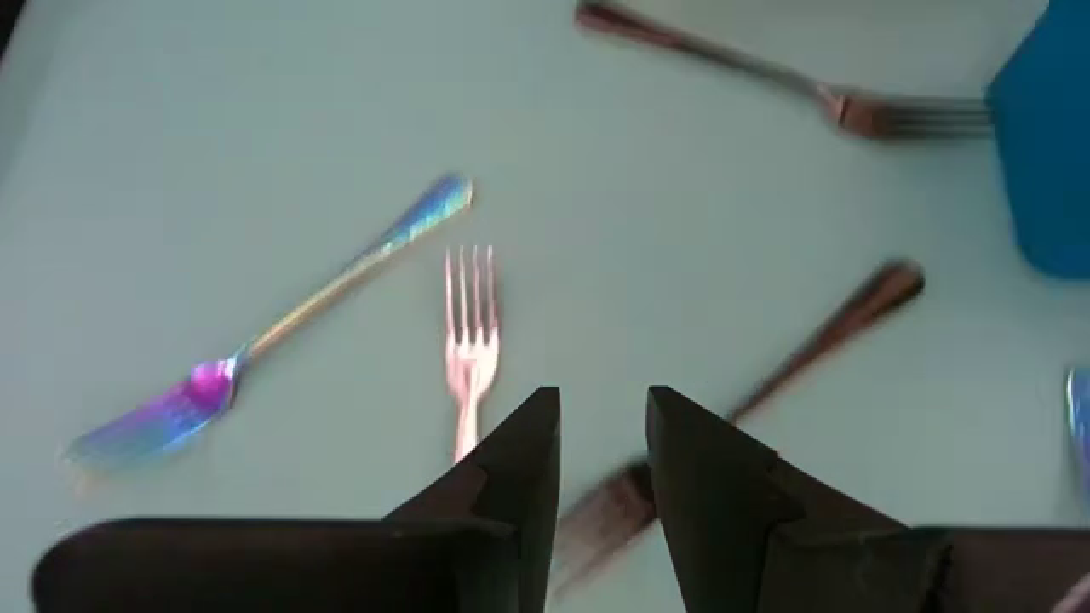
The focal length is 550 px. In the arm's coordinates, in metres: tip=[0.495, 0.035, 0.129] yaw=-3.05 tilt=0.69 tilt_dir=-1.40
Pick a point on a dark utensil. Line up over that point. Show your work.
Dark utensil: pixel (610, 516)
Where the gripper would land: (594, 460)
Offset right in the picture ≈ 0.005 m
Offset up in the picture ≈ -0.022 m
Picture right, in the arm's axes = (cos(yaw), sin(yaw)) = (cos(-3.05), sin(-3.05)) = (-0.996, -0.091)
Picture up, in the arm's axes = (-sin(yaw), cos(yaw)) = (0.091, -0.996)
Move = offset right × picture right + offset up × picture up = 0.005 × (-0.996, -0.091) + (-0.022) × (0.091, -0.996) = (-0.007, 0.021) m
New position = tip + move = (0.495, 0.035) + (-0.007, 0.021) = (0.488, 0.056) m
Distance to move = √((-0.007)² + 0.021²) = 0.022 m
Already lined up (within 0.02 m)? 0.022 ≥ 0.02, so no
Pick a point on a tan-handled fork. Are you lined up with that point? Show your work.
Tan-handled fork: pixel (470, 351)
Where the gripper would land: (594, 460)
Offset right in the picture ≈ -0.054 m
Offset up in the picture ≈ 0.047 m
Picture right, in the arm's axes = (cos(yaw), sin(yaw)) = (cos(-3.05), sin(-3.05)) = (-0.996, -0.091)
Picture up, in the arm's axes = (-sin(yaw), cos(yaw)) = (0.091, -0.996)
Move = offset right × picture right + offset up × picture up = -0.054 × (-0.996, -0.091) + 0.047 × (0.091, -0.996) = (0.058, -0.042) m
New position = tip + move = (0.495, 0.035) + (0.058, -0.042) = (0.553, -0.007) m
Distance to move = √(0.058² + (-0.042)²) = 0.072 m
Lined up (within 0.02 m)? 0.072 ≥ 0.02, so no
